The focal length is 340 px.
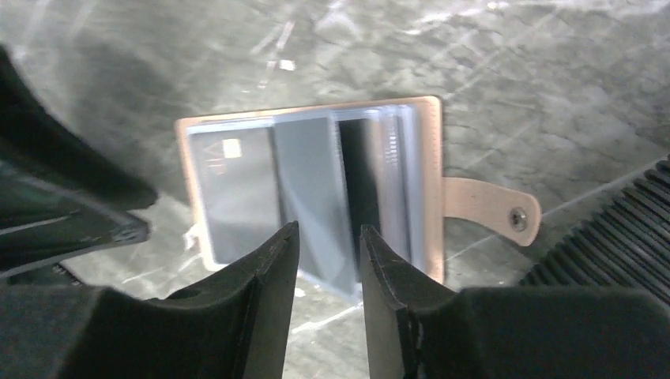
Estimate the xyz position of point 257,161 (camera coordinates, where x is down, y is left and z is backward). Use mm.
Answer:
(-15, 48, -198)

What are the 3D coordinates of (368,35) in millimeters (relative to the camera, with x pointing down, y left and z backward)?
(-77, -14, -173)

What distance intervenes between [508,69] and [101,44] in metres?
0.25

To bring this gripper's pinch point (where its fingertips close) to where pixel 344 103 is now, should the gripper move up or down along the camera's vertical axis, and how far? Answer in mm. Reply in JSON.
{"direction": "up", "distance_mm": 65}

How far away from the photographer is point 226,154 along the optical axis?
20.2 centimetres

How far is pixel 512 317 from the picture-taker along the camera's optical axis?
0.03 m

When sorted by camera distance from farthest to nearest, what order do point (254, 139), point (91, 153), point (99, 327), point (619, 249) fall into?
point (91, 153)
point (254, 139)
point (619, 249)
point (99, 327)

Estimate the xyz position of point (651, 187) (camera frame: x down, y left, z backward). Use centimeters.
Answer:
(0.0, -12.1, -13.3)

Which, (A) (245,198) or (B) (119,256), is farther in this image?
(B) (119,256)

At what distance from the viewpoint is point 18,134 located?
0.640 ft

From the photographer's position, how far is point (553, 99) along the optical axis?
155mm

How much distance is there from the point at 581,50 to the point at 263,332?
16.8cm

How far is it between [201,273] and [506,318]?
0.25 m

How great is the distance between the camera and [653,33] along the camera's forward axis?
0.456ft

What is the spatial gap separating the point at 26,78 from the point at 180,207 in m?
0.16

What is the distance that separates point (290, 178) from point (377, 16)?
9.5cm

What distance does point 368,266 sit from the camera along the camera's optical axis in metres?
0.10

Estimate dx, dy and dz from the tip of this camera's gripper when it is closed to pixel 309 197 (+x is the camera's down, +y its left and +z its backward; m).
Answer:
(-0.014, 0.011, -0.034)

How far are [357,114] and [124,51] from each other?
16.6 centimetres

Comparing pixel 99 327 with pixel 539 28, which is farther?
pixel 539 28

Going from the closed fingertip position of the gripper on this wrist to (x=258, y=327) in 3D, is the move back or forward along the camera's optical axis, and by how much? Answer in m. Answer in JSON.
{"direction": "back", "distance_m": 0.078}

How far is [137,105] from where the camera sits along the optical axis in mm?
229

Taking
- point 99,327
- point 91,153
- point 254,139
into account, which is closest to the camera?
point 99,327

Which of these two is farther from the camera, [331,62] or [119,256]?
[119,256]

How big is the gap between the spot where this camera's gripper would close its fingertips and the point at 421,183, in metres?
0.06

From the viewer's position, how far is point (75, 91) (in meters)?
0.24

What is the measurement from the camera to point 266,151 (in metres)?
0.20
